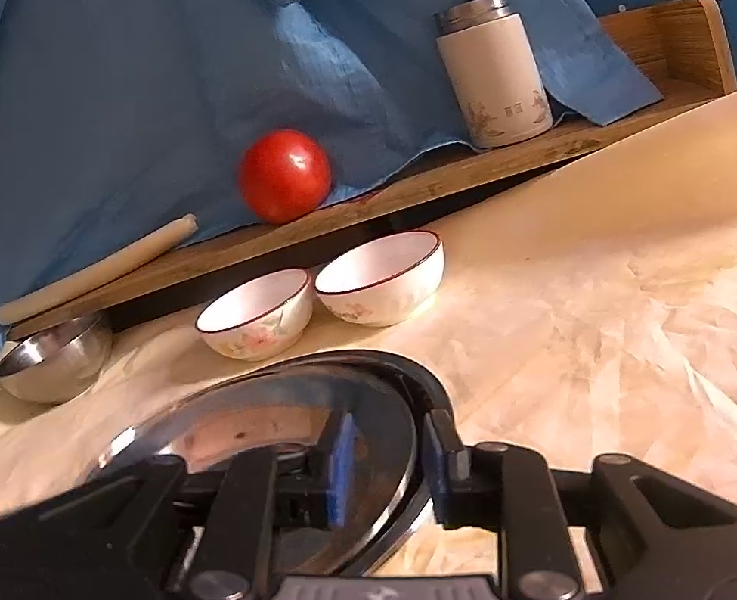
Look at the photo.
The surface at x=516, y=113 and the surface at x=422, y=38: distance? Reply in plain English.
Answer: The segment joining the surface at x=516, y=113 and the surface at x=422, y=38 has a length of 10.7 centimeters.
Depth to the surface at x=471, y=230, please. Reply in plain English.
Answer: The range from the camera to the surface at x=471, y=230 is 39.6 centimeters.
depth of the surface at x=549, y=53
Reply in plain English.
Answer: From where the picture was taken, the surface at x=549, y=53 is about 38.1 centimeters away.
